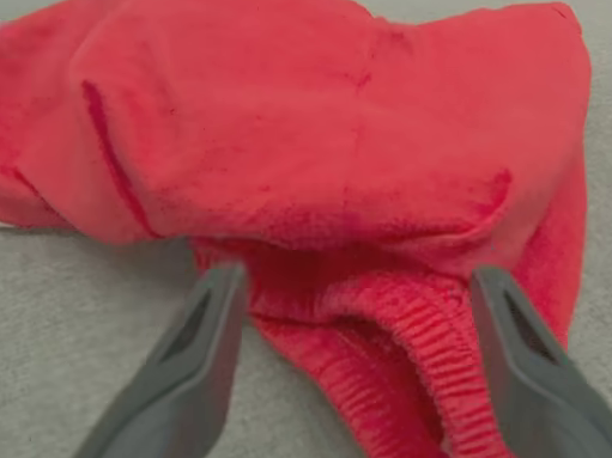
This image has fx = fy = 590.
Find the real distance, not the image one, between the point at (264, 22) and the garment @ (280, 141). Around 0.064m.
Does the point at (264, 22) appear closer to the camera than the point at (350, 376) in this picture? Reply YES or NO. NO.
What's the camera depth reading for the garment @ (280, 141)? Around 0.147m.
From where this photo was taken, how far away is the point at (234, 191)? Around 0.142m.
What's the depth to the point at (28, 407)? Around 0.163m.
For this image, determine the depth of the point at (311, 164). Around 0.143m.
Between the point at (350, 376) and the point at (28, 407), what's the distance? Around 0.086m.
Let me know the depth of the point at (187, 71). Around 0.165m.
